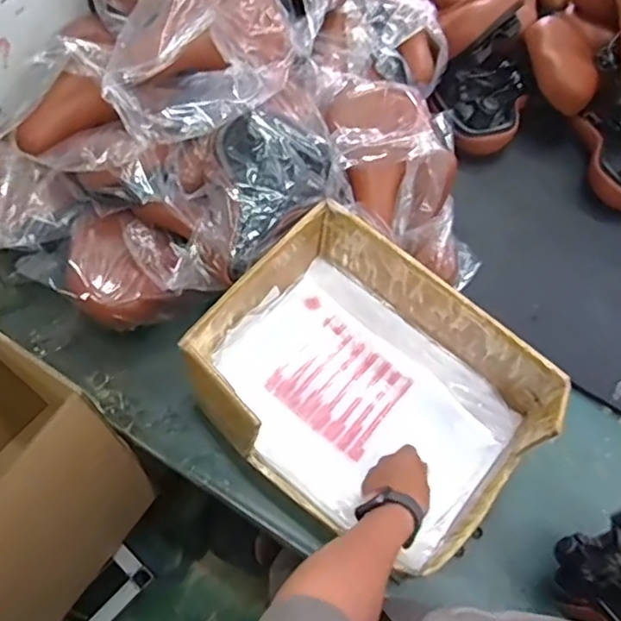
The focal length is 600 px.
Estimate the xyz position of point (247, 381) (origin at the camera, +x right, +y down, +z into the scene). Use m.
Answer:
(-0.093, 0.105, 0.897)

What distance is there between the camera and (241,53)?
826 mm

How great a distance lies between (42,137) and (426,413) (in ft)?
2.199

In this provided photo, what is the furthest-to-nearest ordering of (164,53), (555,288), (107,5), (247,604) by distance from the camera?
(247,604), (555,288), (107,5), (164,53)

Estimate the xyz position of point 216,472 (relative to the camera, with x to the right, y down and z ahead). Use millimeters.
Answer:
(-138, 236, 884)

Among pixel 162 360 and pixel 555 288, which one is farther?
pixel 555 288

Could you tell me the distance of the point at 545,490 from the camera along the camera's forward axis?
0.906 meters

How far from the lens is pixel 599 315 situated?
40.17 inches

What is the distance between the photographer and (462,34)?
1.076 m

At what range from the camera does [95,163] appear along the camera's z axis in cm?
78.6

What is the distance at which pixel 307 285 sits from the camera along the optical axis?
95.9 cm

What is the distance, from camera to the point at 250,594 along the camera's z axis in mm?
1430

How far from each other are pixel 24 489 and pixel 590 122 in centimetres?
131.3

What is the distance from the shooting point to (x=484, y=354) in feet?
2.723

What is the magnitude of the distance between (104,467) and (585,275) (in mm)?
1047

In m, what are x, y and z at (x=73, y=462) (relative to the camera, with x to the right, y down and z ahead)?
(-0.500, 0.322, 1.278)

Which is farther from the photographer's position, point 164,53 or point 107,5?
point 107,5

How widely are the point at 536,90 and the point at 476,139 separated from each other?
15.4 cm

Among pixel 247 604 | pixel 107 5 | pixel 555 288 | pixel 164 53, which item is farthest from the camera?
pixel 247 604

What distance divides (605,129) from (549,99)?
11.3 cm

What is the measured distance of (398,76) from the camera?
3.403ft

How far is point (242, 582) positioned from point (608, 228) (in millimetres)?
1115

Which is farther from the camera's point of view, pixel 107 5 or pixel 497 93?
pixel 497 93
